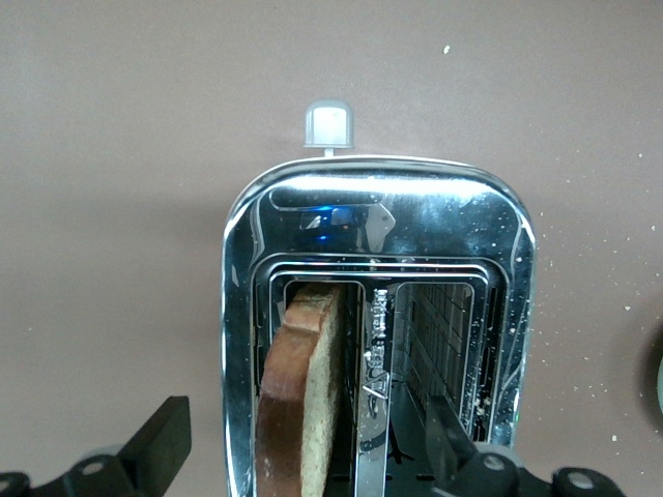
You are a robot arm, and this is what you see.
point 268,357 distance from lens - 0.160 m
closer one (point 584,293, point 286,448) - point 286,448
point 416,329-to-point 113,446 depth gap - 0.057 m
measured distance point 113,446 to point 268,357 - 0.326 m
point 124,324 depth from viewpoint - 0.374 m
